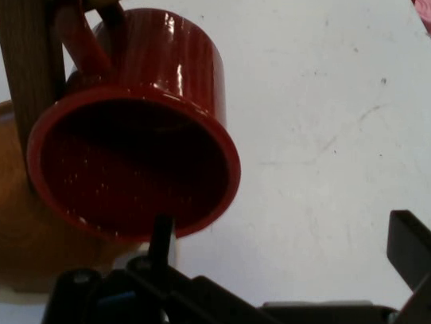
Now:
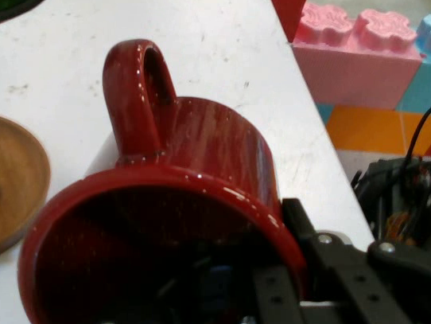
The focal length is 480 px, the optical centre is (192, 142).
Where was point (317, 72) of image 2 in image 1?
hidden
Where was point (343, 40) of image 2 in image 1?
out of view
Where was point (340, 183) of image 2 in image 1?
out of view
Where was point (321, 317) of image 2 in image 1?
on the gripper
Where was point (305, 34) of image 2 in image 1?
hidden
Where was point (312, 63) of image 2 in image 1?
hidden
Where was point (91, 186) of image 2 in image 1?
moved
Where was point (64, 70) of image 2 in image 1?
hidden
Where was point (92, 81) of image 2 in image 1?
hidden
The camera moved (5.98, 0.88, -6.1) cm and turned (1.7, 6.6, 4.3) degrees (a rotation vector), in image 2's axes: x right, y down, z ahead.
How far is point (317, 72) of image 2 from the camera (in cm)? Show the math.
Match in image 1: hidden, so can't triangulate
Depth ≈ 109.5 cm
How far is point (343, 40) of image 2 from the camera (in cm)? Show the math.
Match in image 1: out of view, so can't triangulate
Depth ≈ 105.8 cm
